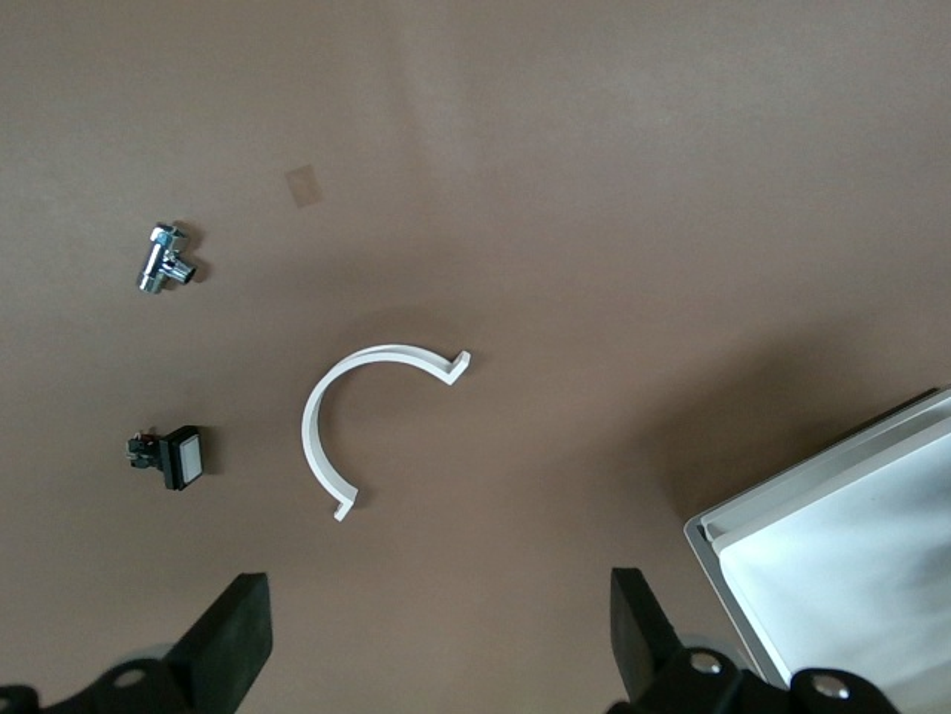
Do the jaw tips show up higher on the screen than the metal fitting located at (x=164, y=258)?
Nope

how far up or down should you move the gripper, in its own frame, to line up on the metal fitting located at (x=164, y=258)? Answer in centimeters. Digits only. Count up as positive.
12.1

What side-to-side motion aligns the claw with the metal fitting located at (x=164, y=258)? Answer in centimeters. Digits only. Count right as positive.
-24.8

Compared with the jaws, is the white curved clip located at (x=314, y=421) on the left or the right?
left

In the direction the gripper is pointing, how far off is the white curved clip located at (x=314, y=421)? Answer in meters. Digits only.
0.350

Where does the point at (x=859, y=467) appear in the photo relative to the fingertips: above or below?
Above

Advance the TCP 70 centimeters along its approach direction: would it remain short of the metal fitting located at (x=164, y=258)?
Nope

